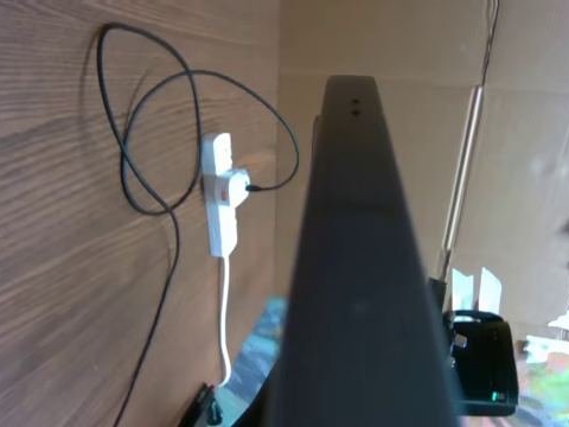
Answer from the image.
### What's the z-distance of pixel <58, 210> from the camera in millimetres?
358

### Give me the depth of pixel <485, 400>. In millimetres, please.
254

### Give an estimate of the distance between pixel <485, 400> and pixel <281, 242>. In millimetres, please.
786

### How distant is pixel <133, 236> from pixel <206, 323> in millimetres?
281

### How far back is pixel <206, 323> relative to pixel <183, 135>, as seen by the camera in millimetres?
148

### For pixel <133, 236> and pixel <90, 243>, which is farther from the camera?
pixel <133, 236>

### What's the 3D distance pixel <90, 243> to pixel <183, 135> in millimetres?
202

